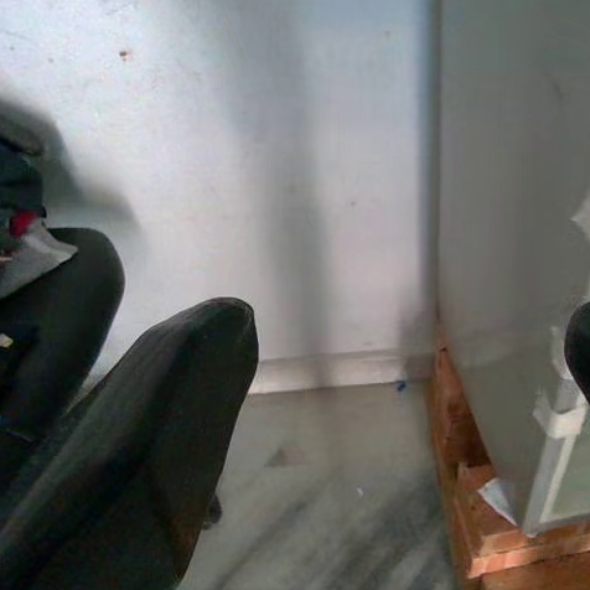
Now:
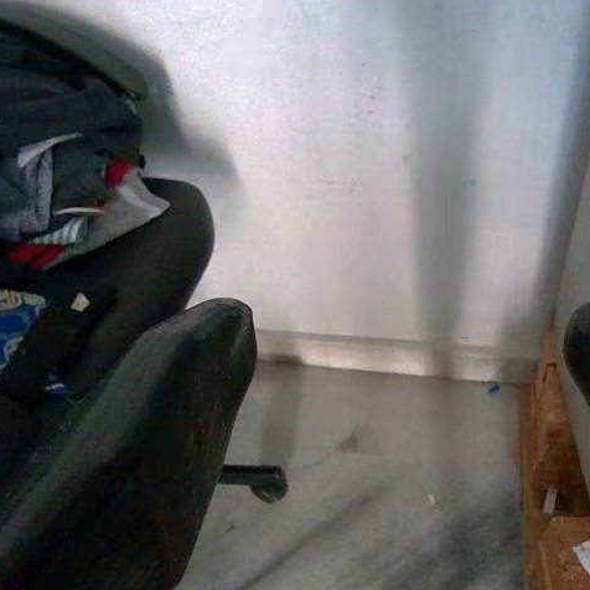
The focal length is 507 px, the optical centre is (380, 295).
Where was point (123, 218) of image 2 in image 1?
[32, 265]
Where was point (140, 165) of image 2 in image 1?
[43, 215]
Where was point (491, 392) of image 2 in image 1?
[399, 390]
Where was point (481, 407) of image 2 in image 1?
[393, 404]
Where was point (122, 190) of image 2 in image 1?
[27, 239]
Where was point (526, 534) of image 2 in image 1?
[445, 503]
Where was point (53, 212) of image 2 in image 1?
out of view
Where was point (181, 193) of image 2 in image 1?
[87, 238]
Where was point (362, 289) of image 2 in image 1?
[268, 313]
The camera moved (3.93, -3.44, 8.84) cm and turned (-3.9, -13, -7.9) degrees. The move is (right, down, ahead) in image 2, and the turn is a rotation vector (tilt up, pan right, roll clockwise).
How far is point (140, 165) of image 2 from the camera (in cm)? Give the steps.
Same point in image 1: (43, 215)
Lens distortion: small
Without the rotation = (43, 215) rotated by (3.9, 13, 7.9) degrees = (200, 156)
Shift in x = 200 − 140 = 60 px
Pixels from centre = 200 − 380 = -180 px
Depth = (focal length × move right − pixels from centre × move ahead) / shift = (507 × 3.93 − (-180) × 8.84) / 60 = (1992.51 − (-1591.2)) / 60 = 3583.71 / 60 = 59.7 cm
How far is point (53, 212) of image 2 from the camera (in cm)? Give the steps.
Same point in image 1: out of view, so can't triangulate
Estimated depth ≈ 50.3 cm
